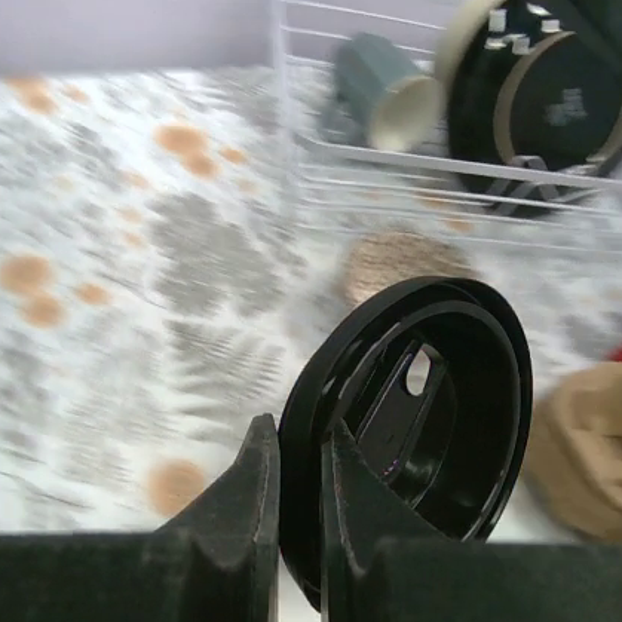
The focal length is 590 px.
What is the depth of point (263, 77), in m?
0.68
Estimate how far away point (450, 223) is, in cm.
60.1
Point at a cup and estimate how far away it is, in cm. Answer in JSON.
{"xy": [394, 100], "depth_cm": 55.2}
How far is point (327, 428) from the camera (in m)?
0.12
